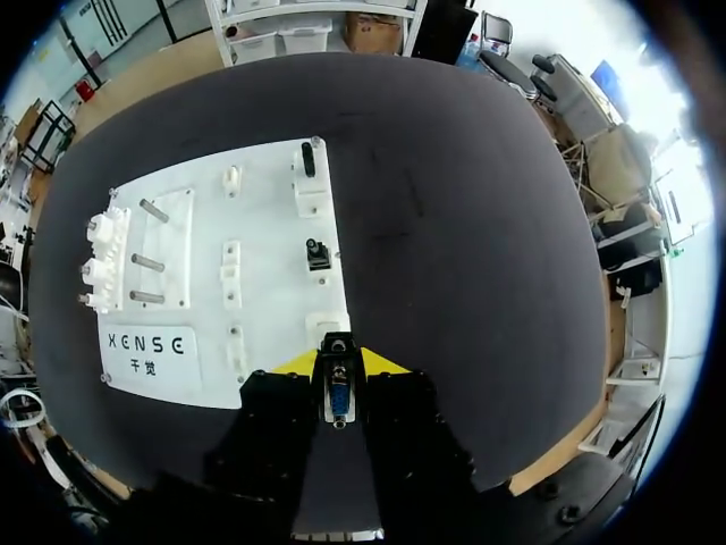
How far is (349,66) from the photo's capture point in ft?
0.902

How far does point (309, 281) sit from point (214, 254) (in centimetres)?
9.0

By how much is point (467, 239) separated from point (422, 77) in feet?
0.920

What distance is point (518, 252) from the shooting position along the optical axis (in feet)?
0.757

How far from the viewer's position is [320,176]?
0.193m

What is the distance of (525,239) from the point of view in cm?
23.6

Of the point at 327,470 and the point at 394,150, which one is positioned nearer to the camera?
the point at 327,470

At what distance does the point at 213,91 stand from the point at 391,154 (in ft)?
0.941

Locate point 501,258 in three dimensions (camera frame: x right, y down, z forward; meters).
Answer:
(0.167, -0.008, 0.226)

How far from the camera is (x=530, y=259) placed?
231 millimetres

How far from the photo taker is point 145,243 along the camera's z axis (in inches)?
7.09

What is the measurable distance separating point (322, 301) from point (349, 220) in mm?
78

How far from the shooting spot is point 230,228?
7.77 inches

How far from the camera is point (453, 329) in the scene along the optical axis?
205 mm

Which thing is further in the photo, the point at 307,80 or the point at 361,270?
the point at 307,80

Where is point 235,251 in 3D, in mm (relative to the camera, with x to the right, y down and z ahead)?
(-99, -12, 191)

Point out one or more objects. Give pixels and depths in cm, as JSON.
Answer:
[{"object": "small dark connector", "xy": [337, 392], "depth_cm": 9.9}, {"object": "small black socket", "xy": [315, 253], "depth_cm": 17.7}]

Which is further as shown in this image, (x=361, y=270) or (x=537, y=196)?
(x=537, y=196)
